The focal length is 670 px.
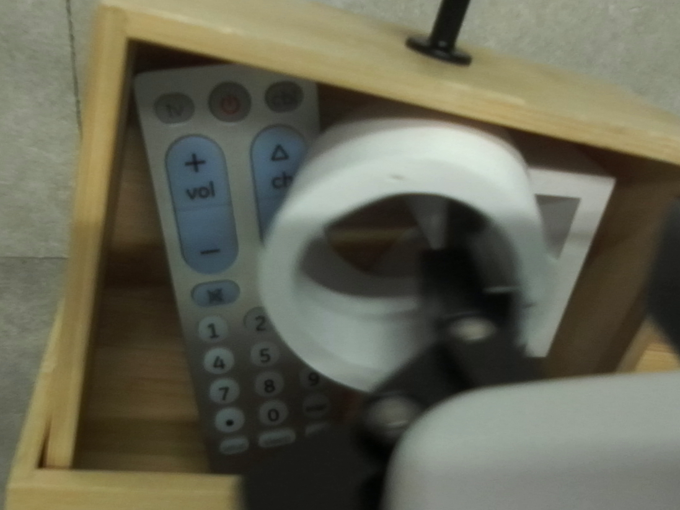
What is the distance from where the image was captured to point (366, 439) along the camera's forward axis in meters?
0.105

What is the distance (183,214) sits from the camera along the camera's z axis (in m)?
0.192

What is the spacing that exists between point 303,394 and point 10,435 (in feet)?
0.758

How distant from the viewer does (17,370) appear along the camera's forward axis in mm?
351

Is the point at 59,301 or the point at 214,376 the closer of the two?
the point at 214,376

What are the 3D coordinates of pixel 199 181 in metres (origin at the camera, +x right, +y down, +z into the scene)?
(-0.040, -0.021, 0.188)

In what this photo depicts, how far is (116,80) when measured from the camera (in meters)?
0.127

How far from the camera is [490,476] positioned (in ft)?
0.238

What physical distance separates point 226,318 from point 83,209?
0.079 meters

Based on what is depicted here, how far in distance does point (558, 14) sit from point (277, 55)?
0.200 metres

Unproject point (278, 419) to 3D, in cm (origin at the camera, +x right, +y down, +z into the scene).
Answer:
(-2.1, 5.7, 23.4)

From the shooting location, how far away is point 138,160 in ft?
0.633

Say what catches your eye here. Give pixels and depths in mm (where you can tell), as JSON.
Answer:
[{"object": "long grey remote", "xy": [162, 129], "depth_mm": 179}, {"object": "open wooden drawer", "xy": [279, 23]}]

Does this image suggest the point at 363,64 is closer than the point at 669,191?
Yes

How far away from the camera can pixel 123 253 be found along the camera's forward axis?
0.208m

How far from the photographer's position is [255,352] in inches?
8.61

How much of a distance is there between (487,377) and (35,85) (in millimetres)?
238

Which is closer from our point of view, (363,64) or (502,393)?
(502,393)
